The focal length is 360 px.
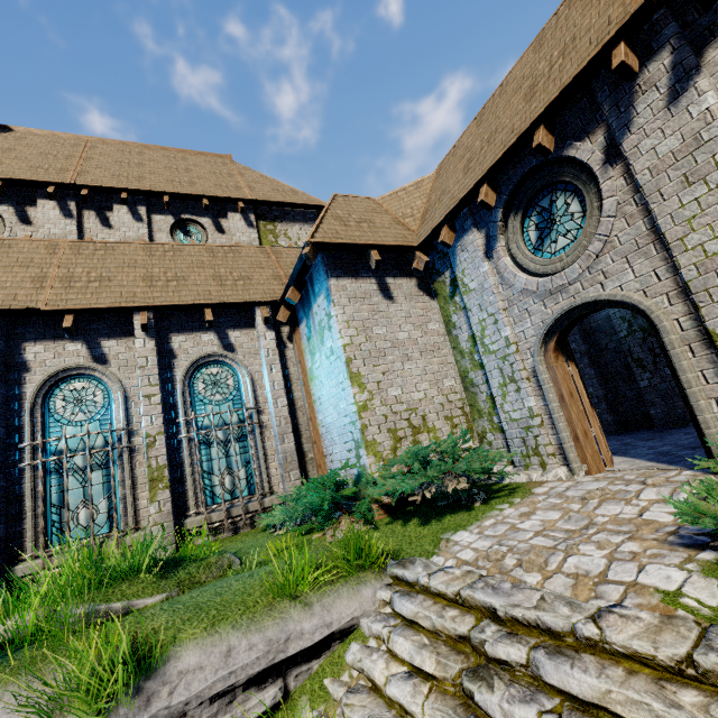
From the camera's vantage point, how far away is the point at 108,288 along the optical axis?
9273mm

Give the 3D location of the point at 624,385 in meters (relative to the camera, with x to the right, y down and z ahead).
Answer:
(7.95, 0.79, 10.76)

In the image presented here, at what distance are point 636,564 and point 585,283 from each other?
4.29m

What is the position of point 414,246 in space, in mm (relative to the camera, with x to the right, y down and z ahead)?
(1412, -2866, 9125)

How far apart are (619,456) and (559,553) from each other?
14.5 ft

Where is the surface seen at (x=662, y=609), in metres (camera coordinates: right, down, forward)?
(2.42, 2.00, 2.86)

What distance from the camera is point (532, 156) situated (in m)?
6.55

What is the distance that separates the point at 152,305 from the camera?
909cm

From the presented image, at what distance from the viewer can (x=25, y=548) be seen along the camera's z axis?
7285 mm

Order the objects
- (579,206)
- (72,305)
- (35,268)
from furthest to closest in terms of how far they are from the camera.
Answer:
1. (35,268)
2. (72,305)
3. (579,206)

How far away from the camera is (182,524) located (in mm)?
8297

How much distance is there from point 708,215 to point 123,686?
28.2 ft

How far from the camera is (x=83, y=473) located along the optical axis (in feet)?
26.5

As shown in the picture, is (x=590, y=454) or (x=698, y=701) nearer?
(x=698, y=701)

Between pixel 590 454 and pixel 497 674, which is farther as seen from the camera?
pixel 590 454

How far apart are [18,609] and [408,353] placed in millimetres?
7725

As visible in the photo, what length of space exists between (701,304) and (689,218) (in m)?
1.12

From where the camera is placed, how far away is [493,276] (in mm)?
7625

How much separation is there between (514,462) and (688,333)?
155 inches

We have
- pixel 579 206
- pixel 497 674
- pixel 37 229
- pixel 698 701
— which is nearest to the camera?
pixel 698 701

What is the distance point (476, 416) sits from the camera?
344 inches

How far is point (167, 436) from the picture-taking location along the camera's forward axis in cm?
885

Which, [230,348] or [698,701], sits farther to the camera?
[230,348]
